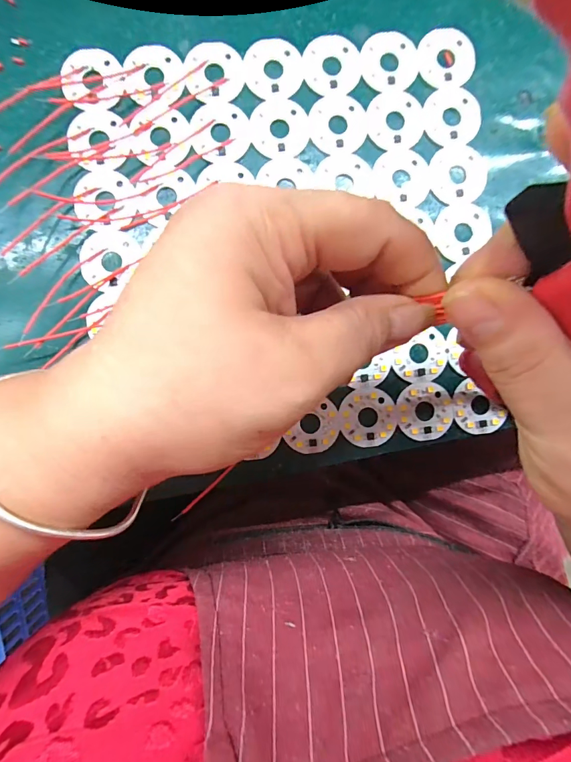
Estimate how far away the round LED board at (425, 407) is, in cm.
20.0
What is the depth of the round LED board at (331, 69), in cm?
19.7
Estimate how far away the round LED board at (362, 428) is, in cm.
19.8
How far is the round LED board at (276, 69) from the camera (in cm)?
19.6
